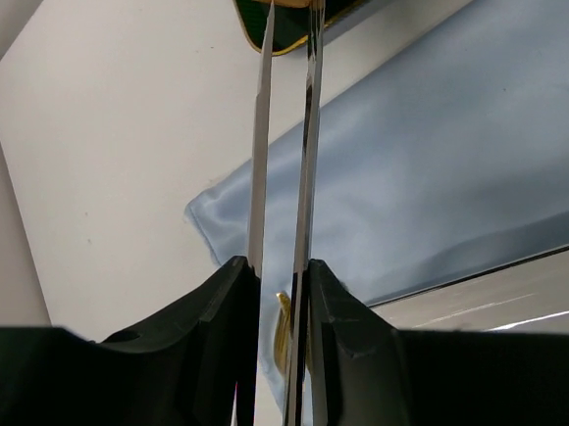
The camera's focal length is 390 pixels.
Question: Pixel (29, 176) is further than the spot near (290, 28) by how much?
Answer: Around 0.262 m

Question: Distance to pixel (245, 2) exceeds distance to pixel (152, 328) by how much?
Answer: Around 0.192 m

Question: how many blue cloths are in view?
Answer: There is one blue cloth.

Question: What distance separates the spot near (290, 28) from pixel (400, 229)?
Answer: Around 0.151 m

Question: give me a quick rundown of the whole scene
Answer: A gripper with black mounts and two long thin fingers is over a pale surface with a light blue cloth spread on it. Something dark green with a yellowish edge is at the top by the fingertips, and a small yellow object is partly hidden behind the gripper at the bottom.

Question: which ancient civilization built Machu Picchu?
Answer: Machu Picchu was built by the Inca.

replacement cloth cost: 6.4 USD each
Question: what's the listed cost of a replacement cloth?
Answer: A replacement cloth is listed at 6.4 USD.

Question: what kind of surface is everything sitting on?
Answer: a plain, pale off-white surface

